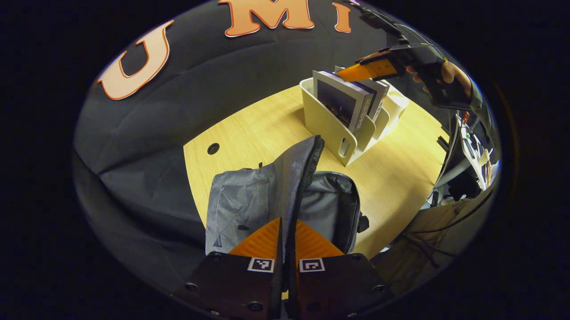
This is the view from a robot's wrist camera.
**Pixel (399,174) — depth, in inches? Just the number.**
13.8

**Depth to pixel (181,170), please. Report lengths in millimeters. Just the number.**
551

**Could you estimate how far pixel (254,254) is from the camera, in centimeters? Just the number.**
7.5

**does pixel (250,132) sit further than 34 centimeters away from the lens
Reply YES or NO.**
YES.

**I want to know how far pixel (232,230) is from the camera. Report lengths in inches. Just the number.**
11.9

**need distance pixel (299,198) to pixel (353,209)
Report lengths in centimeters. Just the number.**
22.0

